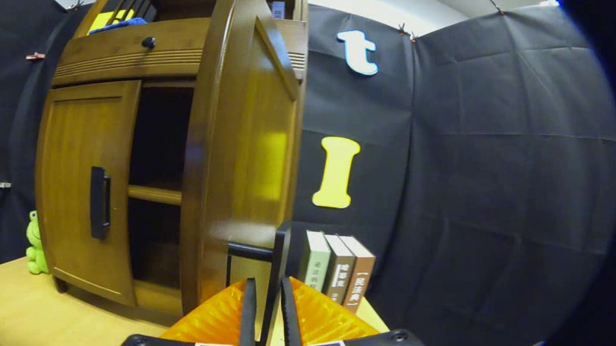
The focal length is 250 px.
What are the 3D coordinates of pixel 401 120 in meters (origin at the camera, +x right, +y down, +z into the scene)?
(0.424, -0.260, 1.013)

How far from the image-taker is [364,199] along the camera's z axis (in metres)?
0.999

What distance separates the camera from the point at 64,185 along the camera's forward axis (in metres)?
0.295

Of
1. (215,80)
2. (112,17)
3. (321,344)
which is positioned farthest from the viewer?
(112,17)

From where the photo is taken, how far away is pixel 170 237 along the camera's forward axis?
688 millimetres

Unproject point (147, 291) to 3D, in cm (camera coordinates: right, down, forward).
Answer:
(-37.2, 33.7, 43.2)

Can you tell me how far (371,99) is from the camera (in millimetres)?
976

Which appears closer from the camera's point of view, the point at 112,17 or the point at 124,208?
the point at 124,208

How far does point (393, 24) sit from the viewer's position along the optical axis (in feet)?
3.496

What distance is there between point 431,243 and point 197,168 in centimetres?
100.9

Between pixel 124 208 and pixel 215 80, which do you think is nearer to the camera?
pixel 215 80

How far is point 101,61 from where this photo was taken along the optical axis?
30.2cm

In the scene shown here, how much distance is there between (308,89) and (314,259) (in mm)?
718

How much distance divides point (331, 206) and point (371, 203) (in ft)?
0.581

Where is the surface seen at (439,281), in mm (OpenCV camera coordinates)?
(554, 481, 794)

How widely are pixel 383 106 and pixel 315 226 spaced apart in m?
0.639

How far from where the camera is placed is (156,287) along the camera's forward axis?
465 mm

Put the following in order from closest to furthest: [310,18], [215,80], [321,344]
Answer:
[321,344]
[215,80]
[310,18]

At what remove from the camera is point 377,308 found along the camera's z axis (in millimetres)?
987

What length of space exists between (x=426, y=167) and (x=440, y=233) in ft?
1.027

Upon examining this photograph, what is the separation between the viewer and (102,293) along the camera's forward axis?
322mm

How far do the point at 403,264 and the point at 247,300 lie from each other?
41.13 inches

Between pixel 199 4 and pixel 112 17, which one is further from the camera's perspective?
pixel 199 4
